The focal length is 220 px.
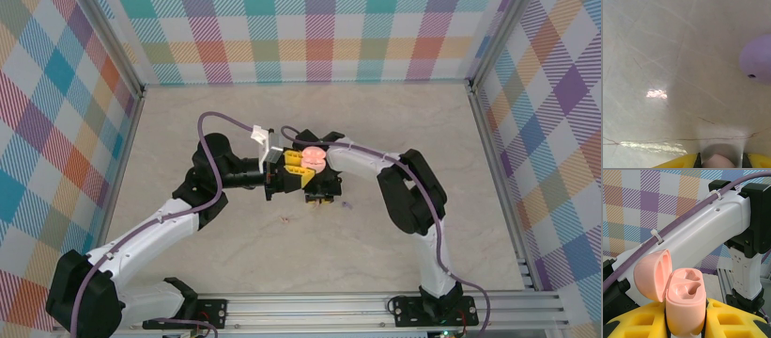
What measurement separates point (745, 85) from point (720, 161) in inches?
1.36

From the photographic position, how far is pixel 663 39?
0.234 feet

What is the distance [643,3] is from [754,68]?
3.8cm

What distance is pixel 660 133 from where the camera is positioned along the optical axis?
9.2 centimetres

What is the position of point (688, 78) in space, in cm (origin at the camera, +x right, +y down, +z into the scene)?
(0.1, -0.2, 7.6)

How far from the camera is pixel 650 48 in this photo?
0.074m

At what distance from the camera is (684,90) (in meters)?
0.079

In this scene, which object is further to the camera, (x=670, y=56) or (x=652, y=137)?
(x=652, y=137)

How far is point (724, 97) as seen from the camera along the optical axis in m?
0.076

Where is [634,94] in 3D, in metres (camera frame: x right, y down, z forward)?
(-0.019, 0.004, 0.086)

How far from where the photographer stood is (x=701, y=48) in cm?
7.0

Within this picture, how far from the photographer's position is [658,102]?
0.085m

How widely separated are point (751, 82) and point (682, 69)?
0.024m

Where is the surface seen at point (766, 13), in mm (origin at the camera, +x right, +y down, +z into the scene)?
(23, -20, 59)

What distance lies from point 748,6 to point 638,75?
0.045m

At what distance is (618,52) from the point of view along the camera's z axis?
7.8cm

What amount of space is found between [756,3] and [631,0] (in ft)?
0.122

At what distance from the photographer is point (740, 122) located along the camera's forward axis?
0.080 metres

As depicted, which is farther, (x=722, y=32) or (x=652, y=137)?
(x=652, y=137)

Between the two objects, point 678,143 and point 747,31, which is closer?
point 747,31

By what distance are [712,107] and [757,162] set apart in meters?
0.026
